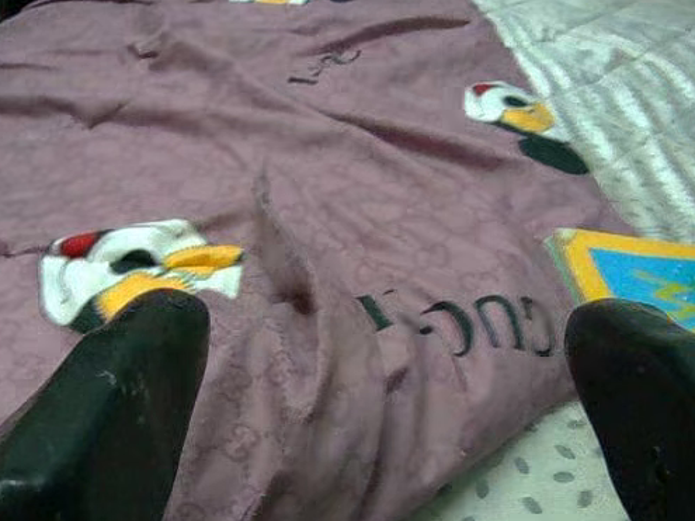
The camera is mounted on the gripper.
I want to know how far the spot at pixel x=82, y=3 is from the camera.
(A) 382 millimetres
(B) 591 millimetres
(B) 591 millimetres
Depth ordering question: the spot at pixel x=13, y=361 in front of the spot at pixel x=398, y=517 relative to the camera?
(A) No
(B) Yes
(A) No
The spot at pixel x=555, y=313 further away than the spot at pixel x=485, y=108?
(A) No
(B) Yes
(A) No
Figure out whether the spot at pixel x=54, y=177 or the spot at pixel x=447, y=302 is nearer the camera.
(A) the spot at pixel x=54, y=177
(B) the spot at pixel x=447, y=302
(B) the spot at pixel x=447, y=302
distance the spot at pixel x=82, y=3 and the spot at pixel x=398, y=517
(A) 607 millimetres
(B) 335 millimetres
(A) 607 millimetres
